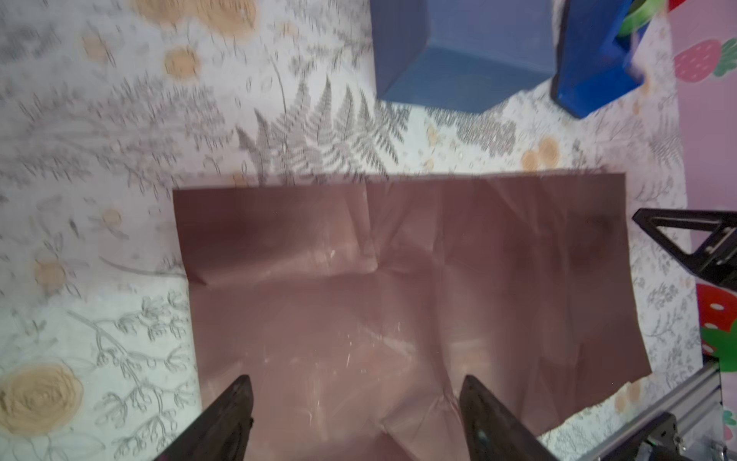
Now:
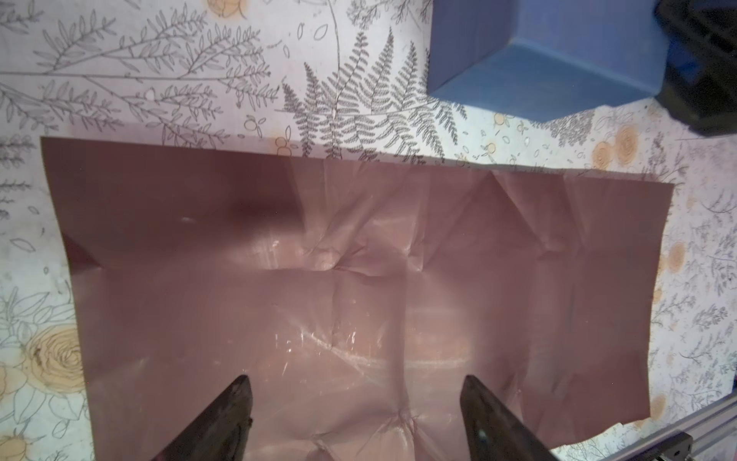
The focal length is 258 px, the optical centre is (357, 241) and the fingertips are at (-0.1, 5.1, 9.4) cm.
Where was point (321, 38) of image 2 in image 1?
[267, 89]
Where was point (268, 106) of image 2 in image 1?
[224, 146]
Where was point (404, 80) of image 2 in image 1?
[344, 114]
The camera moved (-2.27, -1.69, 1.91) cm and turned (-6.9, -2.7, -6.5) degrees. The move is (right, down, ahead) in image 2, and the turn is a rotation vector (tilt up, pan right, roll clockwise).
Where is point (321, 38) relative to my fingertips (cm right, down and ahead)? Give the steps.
Match in image 1: (267, 89)
Lens distortion: small
Corrected for the turn = (267, 89) rotated by (6.9, 2.7, 6.5) degrees = (294, 37)
Shift in x = 294 − 321 = -27 px
Pixels from centre = 294 − 357 = -63 px
Depth = (focal length × move right − pixels from centre × move ahead) ÷ shift = (258 × (-2.27) − (-63) × 1.91) ÷ (-27) = (-585.66 − (-120.33)) ÷ (-27) = -465.33 ÷ (-27) = 17.2 cm
Right of the camera ≈ -2.4 cm
Down from the camera ≈ -12.7 cm
Offset = (right, down, depth) − fingertips = (-2.4, -12.7, 17.2) − (-0.1, 5.1, 9.4) = (-2.3, -17.8, 7.8) cm
Between the fingers? no
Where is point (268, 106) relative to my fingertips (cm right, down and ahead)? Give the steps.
Match in image 1: (224, 146)
Lens distortion: small
Corrected for the turn = (224, 146) rotated by (6.9, 2.7, 6.5) degrees = (246, 97)
Shift in x = 246 − 268 = -22 px
Pixels from centre = 246 − 357 = -111 px
Depth = (focal length × move right − pixels from centre × move ahead) ÷ shift = (258 × (-2.27) − (-111) × 1.91) ÷ (-22) = (-585.66 − (-212.01)) ÷ (-22) = -373.65 ÷ (-22) = 17.0 cm
Right of the camera ≈ -5.9 cm
Down from the camera ≈ -8.4 cm
Offset = (right, down, depth) − fingertips = (-5.9, -8.4, 17.0) − (-0.1, 5.1, 9.4) = (-5.8, -13.5, 7.6) cm
Between the fingers? no
